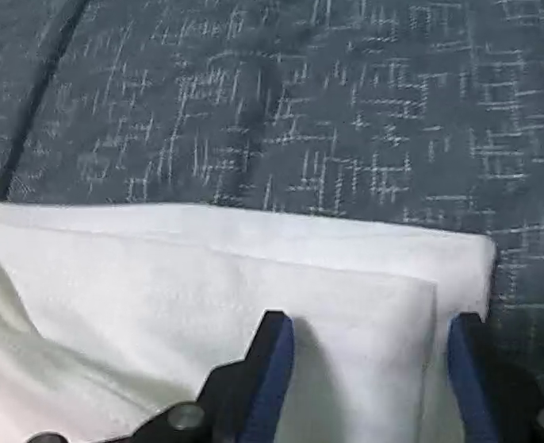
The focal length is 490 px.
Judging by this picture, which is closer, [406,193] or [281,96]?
[406,193]

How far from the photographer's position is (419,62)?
15.9 centimetres

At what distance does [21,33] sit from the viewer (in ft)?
0.73

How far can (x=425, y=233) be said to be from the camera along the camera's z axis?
129 mm

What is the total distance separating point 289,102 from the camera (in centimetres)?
16.4

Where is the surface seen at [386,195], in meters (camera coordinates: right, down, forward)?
(0.034, -0.008, 0.142)

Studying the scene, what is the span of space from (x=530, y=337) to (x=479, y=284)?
2.1 cm

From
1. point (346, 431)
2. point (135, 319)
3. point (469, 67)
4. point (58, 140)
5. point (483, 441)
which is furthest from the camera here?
point (58, 140)

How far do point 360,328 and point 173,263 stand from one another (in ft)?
0.18

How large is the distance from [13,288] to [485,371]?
0.452 ft

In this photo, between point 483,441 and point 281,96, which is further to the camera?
point 281,96

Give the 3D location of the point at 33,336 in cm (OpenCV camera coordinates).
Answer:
(-7.3, 3.4, 13.1)

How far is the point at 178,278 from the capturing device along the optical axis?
0.446ft

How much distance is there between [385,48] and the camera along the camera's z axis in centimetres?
16.5

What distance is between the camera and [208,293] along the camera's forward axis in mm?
132

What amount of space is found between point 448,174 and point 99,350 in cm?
11.4

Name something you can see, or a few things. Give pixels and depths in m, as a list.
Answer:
- white garment (132, 292): 0.136 m

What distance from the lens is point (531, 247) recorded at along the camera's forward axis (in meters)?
0.12
